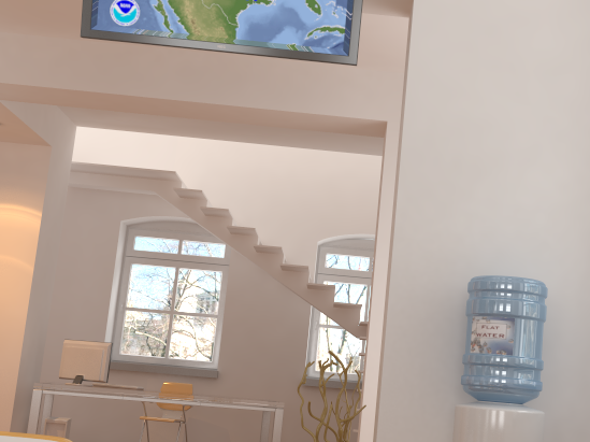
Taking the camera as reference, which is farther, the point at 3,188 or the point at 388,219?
the point at 3,188

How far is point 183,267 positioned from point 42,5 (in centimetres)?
508

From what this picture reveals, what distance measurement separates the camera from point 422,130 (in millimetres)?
4829

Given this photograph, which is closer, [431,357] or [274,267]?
[431,357]

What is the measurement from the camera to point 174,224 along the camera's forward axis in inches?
460

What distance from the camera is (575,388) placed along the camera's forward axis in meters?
4.58

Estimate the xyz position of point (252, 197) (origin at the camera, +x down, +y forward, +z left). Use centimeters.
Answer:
(-28, 1134, 50)

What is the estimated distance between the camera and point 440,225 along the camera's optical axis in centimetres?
474

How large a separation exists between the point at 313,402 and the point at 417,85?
21.8 ft

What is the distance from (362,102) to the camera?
740cm

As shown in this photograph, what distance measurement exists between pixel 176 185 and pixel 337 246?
6.96 ft

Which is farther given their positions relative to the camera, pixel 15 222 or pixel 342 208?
pixel 342 208

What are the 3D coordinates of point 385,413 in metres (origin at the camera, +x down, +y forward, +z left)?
(0.93, 4.59, -0.44)

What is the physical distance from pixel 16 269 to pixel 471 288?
19.8 feet

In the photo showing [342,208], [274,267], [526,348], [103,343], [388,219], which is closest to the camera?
[526,348]

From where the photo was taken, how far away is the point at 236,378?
11.0 meters

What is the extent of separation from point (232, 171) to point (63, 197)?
2126 mm

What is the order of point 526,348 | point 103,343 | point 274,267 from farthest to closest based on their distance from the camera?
point 274,267
point 103,343
point 526,348

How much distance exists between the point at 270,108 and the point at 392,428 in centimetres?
347

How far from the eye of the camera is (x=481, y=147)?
15.8 feet

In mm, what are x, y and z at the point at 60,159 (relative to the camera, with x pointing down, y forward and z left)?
(-613, 9858, 2329)

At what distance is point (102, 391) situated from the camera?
28.9 feet

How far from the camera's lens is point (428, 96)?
4859 mm
